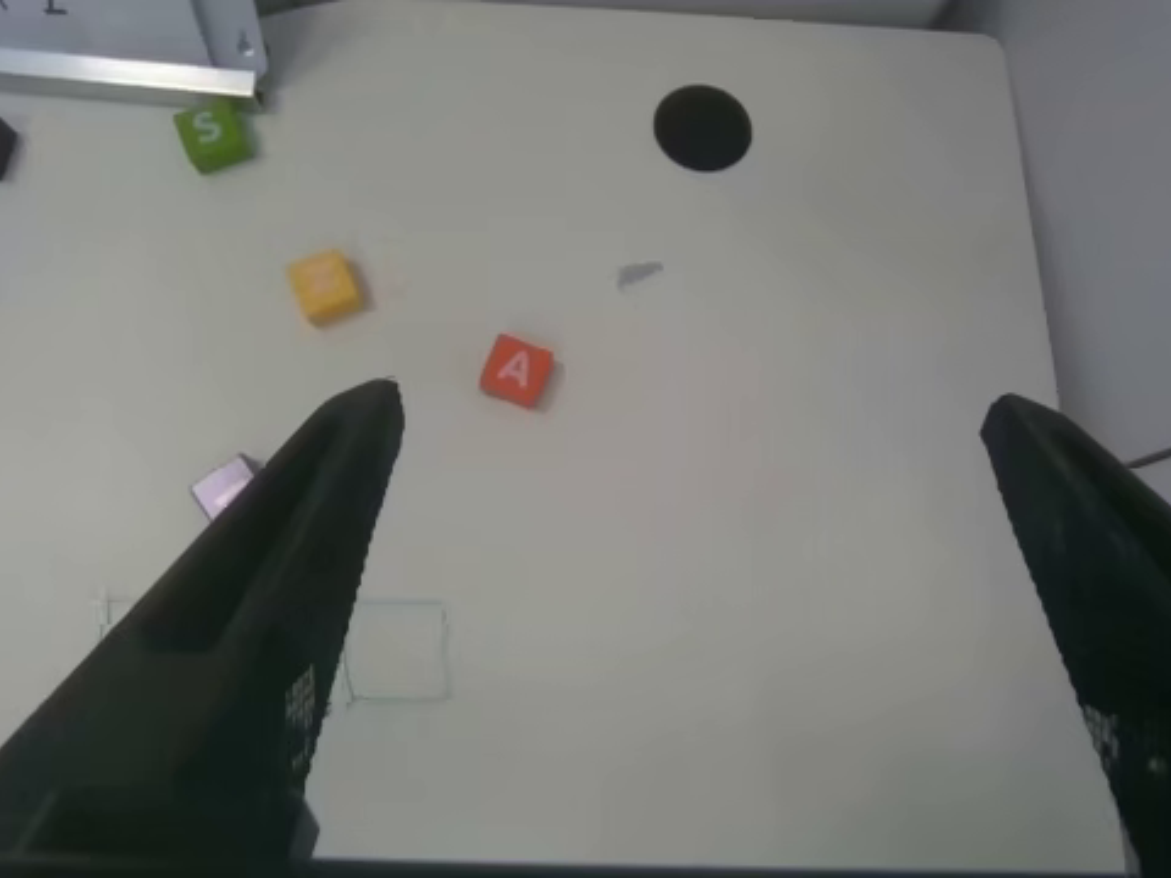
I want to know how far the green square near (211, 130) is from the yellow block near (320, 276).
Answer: 10.5 cm
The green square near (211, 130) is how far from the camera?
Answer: 42.0 cm
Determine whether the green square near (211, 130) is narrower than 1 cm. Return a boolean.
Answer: false
